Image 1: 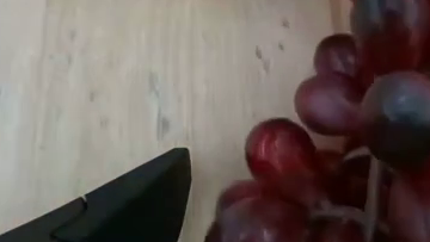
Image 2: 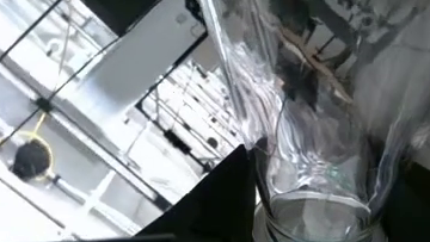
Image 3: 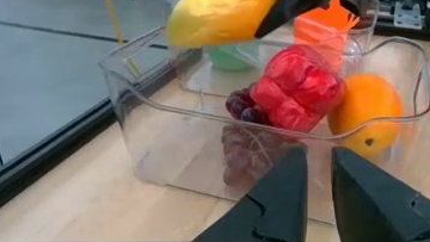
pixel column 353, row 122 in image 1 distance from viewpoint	85 mm
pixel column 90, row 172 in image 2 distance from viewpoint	3190 mm
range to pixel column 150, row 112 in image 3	317 mm
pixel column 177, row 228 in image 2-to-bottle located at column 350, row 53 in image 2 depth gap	25 mm
